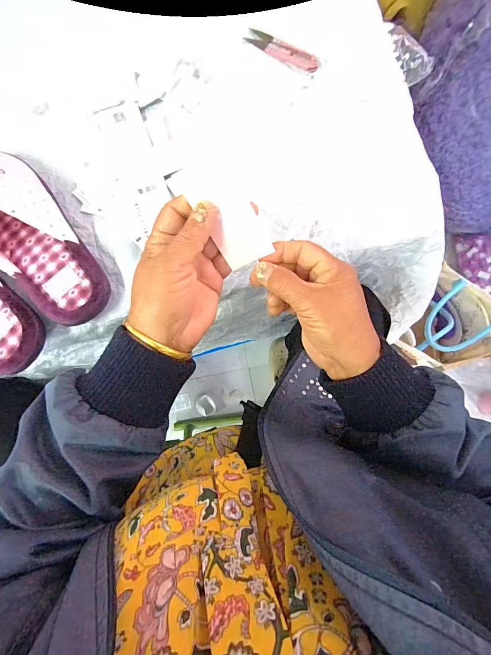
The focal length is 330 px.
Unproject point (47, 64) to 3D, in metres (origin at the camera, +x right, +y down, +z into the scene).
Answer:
(-0.256, -0.341, 0.433)

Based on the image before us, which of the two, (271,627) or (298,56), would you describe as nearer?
(271,627)

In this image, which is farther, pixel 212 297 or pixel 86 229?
pixel 86 229

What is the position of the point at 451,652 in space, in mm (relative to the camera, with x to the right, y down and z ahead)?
(72, 114, 117)

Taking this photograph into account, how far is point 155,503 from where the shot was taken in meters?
0.24

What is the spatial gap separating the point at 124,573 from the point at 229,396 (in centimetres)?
68.7

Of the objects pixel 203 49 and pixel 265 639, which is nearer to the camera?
pixel 265 639

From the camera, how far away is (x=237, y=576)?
180 mm

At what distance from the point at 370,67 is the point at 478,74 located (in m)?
0.43

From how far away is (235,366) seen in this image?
88.5cm

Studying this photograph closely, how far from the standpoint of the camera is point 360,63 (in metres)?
0.41

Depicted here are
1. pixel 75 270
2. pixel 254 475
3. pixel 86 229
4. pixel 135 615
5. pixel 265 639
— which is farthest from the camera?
pixel 86 229

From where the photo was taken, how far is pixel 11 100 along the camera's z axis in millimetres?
419

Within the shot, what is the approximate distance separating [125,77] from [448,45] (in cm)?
66.4

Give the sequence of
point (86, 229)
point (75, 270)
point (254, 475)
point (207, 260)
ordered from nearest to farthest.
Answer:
point (254, 475) < point (207, 260) < point (75, 270) < point (86, 229)

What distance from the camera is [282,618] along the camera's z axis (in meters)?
0.15

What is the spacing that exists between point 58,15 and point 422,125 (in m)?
0.71

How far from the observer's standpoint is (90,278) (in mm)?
351

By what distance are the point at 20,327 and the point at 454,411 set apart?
408 millimetres

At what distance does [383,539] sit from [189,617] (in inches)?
4.12

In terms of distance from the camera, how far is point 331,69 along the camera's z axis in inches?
16.12

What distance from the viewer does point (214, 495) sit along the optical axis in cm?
23.7

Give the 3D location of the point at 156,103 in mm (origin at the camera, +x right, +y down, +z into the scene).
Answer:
(-110, -277, 412)
